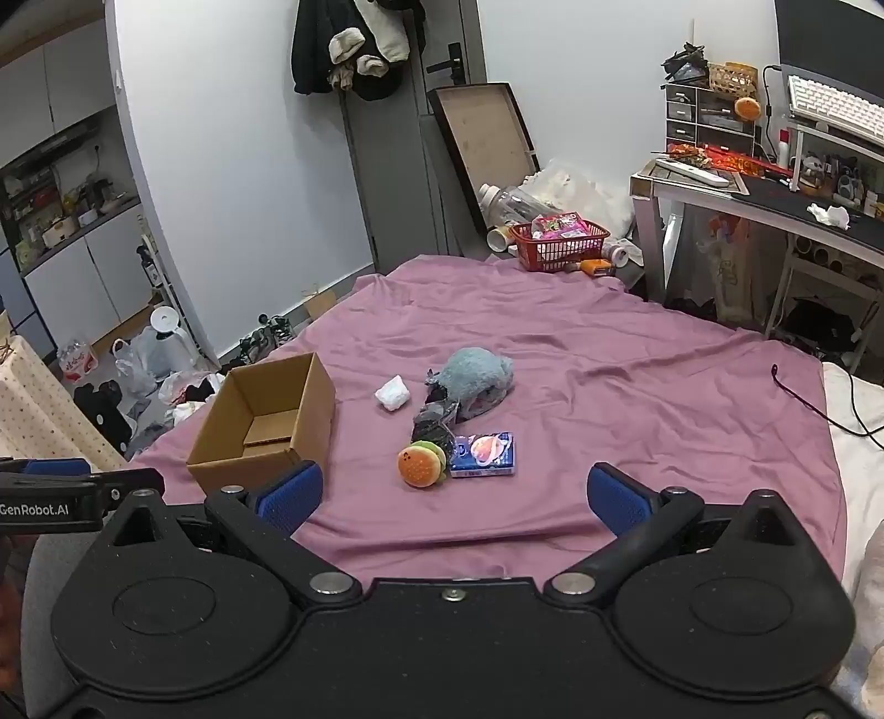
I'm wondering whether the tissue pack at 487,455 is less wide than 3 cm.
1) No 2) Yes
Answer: 1)
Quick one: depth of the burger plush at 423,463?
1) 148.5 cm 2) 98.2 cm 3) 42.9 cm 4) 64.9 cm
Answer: 3)
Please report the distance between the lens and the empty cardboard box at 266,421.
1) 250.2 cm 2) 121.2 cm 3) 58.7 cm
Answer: 3)
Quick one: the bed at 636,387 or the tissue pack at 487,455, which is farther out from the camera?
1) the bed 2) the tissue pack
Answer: 1)
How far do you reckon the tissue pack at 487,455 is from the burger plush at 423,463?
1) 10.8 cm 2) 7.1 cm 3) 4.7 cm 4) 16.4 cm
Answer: 2)
